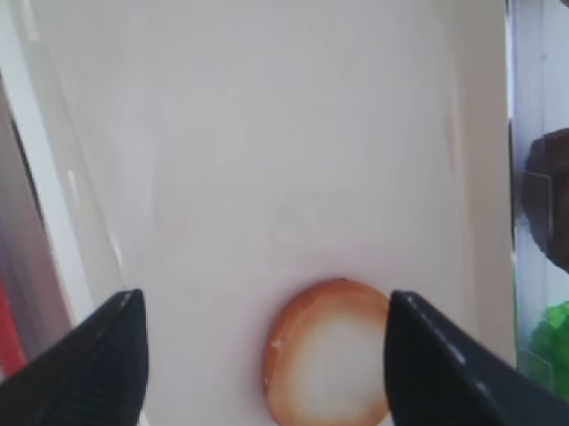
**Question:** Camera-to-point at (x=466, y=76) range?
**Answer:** 12.3 inches

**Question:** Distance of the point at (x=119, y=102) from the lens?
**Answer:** 10.0 inches

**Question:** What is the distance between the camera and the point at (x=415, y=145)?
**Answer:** 12.4 inches

